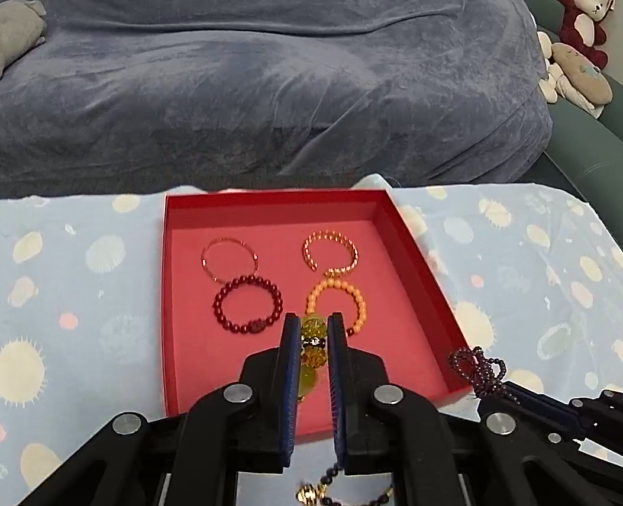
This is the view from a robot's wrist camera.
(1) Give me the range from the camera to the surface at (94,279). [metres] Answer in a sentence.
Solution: In this image, the depth of the surface at (94,279) is roughly 0.312 metres.
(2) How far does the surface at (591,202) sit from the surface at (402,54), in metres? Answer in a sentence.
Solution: The direct distance between the surface at (402,54) and the surface at (591,202) works out to 0.779 metres.
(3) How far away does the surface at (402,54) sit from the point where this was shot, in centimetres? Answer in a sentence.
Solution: The surface at (402,54) lies at roughly 102.2 centimetres from the camera.
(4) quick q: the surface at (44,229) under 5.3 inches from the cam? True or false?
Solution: false
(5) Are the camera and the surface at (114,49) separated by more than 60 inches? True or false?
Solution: false
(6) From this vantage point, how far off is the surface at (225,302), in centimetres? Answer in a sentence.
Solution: Relative to the camera, the surface at (225,302) sits at a depth of 32.8 centimetres.
